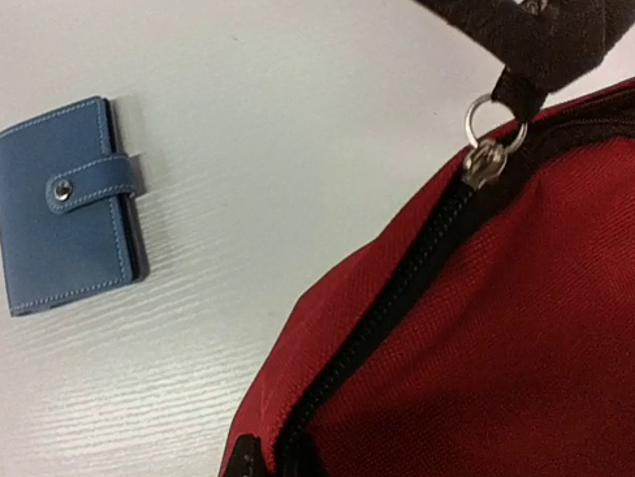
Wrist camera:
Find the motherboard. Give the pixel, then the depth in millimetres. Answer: I don't see any motherboard in this image.
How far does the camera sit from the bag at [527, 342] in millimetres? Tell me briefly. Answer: 148 millimeters or so.
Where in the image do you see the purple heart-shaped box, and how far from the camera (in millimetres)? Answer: This photo doesn't show any purple heart-shaped box.
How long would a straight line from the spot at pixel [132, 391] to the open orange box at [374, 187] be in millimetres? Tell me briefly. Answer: I can't find the open orange box in this picture.
